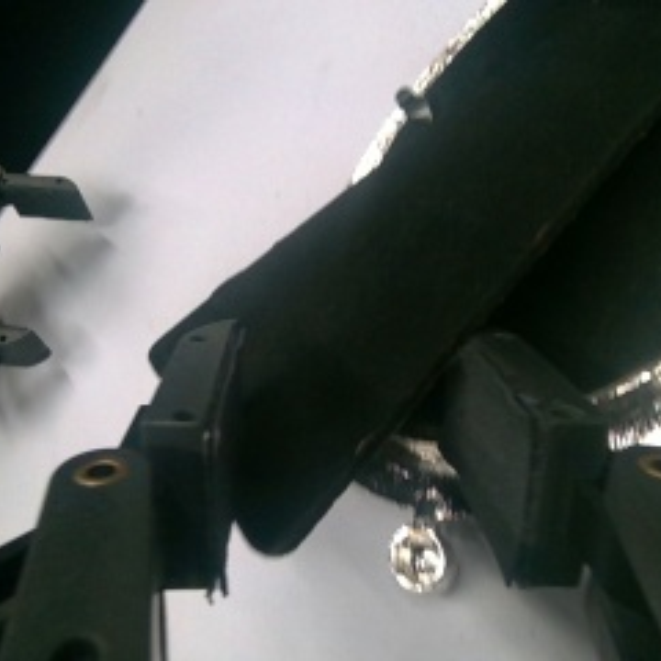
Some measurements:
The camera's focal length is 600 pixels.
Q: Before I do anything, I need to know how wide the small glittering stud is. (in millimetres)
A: 12 millimeters
